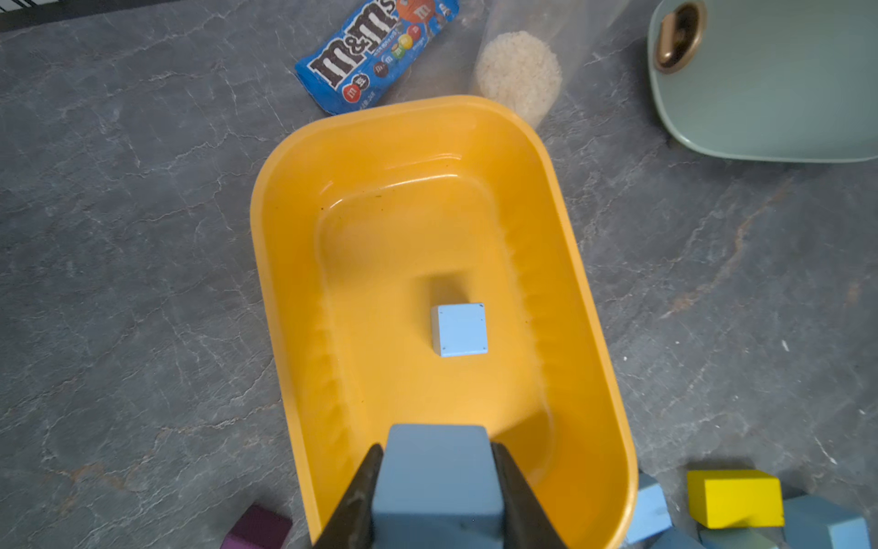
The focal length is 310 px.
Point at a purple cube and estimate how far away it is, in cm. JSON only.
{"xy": [260, 530], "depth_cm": 17.7}
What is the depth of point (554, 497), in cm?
19.2
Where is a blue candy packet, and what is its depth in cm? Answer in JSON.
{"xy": [370, 52], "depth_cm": 22.9}
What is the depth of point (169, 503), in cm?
19.0
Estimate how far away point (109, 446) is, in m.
0.19
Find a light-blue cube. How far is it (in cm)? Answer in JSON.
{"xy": [458, 321], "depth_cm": 18.9}
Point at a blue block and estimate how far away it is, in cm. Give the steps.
Pixel: (437, 502)
Opposite edges: (376, 486), (500, 486)
Size in pixels = 500 − 376 = 124 px
Real size ≈ 2.9 cm
Depth = focal length × real size / size in pixels = 310 × 2.9 / 124 = 7.2 cm
